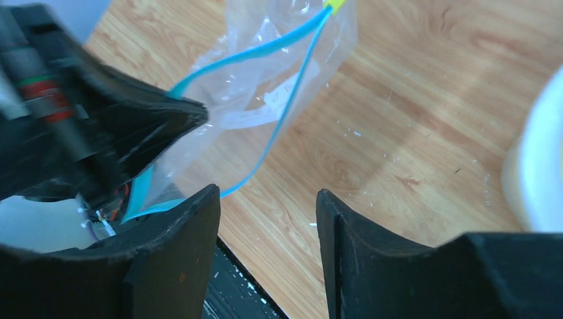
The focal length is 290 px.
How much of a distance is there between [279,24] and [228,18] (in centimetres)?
8.6

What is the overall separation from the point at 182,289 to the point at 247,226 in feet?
0.879

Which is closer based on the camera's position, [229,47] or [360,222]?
[360,222]

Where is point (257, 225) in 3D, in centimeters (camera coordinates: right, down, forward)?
(-2.6, 8.4, 35.3)

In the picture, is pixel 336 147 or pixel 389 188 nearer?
pixel 389 188

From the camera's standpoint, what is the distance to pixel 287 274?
1.085 ft

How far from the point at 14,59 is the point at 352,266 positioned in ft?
0.495

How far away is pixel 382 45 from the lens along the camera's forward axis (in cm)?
32.1

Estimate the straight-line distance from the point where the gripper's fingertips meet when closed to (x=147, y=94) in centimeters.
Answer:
10.3

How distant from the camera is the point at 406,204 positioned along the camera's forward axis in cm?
29.1

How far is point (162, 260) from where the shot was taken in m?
0.078

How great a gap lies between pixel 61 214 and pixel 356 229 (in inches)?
23.30

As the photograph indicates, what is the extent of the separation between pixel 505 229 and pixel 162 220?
0.297m

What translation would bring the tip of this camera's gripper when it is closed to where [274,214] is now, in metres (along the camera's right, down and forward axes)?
(0.001, 0.050, 0.197)

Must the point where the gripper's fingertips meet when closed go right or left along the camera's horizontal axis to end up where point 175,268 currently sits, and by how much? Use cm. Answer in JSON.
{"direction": "left", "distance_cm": 2.6}

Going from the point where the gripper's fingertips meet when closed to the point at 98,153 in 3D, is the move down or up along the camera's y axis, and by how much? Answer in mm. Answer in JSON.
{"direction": "up", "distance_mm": 20}

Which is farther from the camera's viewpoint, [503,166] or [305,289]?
[305,289]

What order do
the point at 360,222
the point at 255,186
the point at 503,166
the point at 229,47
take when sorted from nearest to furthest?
the point at 360,222 → the point at 503,166 → the point at 255,186 → the point at 229,47

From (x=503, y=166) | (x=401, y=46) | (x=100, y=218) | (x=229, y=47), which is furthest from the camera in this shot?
(x=100, y=218)

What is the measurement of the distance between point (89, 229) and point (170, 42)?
1.090ft

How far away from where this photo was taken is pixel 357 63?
33.0 cm

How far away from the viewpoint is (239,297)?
0.351 metres

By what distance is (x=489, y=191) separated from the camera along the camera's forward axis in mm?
265

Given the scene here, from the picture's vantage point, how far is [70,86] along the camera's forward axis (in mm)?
127

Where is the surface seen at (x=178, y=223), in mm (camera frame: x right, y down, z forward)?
(-33, 22, 93)

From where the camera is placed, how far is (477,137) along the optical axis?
274 millimetres

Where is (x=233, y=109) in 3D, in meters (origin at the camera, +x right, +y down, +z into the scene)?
(-0.062, -0.065, 0.388)
